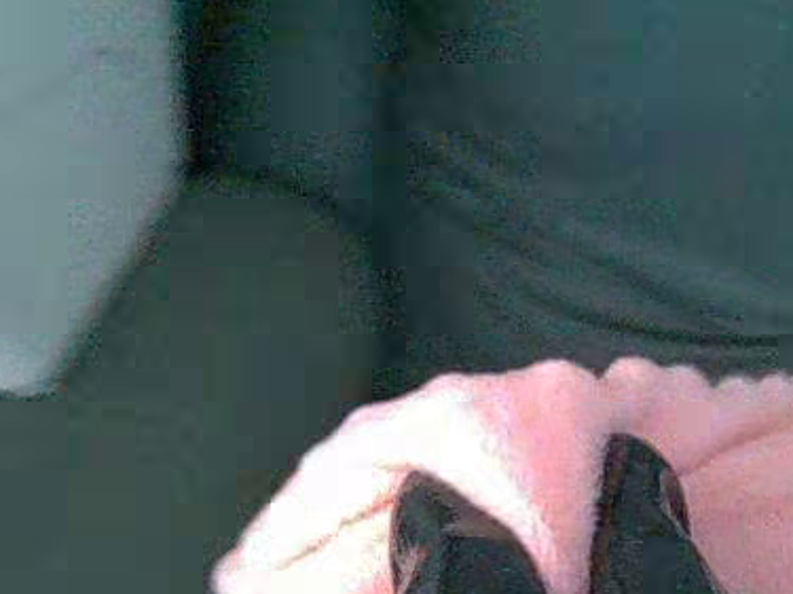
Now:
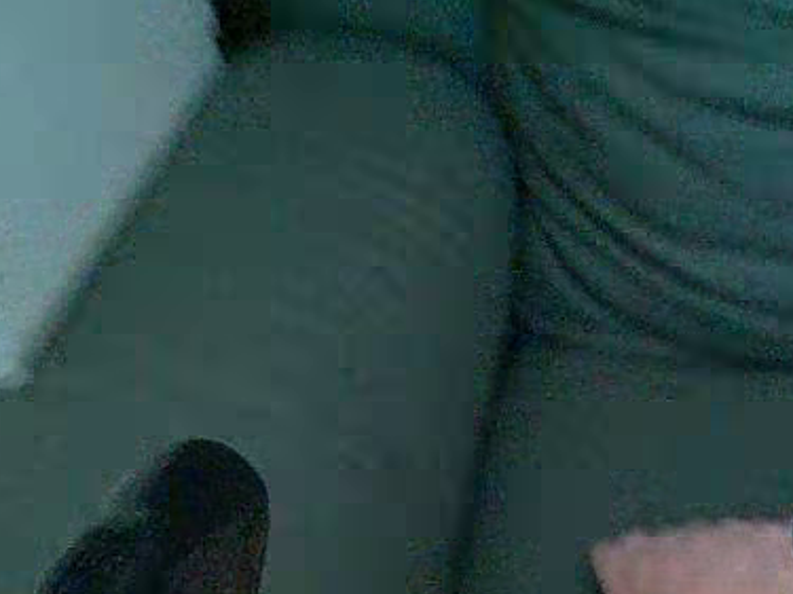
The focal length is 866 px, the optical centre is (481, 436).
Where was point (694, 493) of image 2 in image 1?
hidden
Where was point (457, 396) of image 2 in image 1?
hidden
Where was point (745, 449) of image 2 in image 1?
hidden
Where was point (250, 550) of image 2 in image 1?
on the gripper
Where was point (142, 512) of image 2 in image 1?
on the gripper
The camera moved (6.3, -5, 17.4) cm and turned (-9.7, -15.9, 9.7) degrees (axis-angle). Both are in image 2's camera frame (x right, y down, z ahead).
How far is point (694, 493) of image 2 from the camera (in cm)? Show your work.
In image 1: hidden, so can't triangulate
Depth by eye ≈ 39.5 cm
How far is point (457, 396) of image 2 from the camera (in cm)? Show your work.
In image 1: hidden, so can't triangulate
Depth by eye ≈ 35.6 cm
